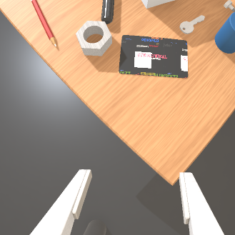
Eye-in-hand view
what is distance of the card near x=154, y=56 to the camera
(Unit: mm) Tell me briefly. The card near x=154, y=56 sits 265 mm from the camera.
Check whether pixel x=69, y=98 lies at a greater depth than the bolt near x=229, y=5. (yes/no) Yes
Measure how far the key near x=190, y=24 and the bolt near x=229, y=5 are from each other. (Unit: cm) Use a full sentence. The actual distance between the key near x=190, y=24 and the bolt near x=229, y=5 is close to 7.6 cm.
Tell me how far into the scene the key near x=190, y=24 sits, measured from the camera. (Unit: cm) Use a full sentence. In camera coordinates, the key near x=190, y=24 has a depth of 26.9 cm.
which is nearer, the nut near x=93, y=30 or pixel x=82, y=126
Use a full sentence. Measured from the camera, the closer of the nut near x=93, y=30 and pixel x=82, y=126 is the nut near x=93, y=30.
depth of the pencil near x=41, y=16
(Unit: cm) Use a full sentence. The camera sees the pencil near x=41, y=16 at a depth of 27.3 cm.
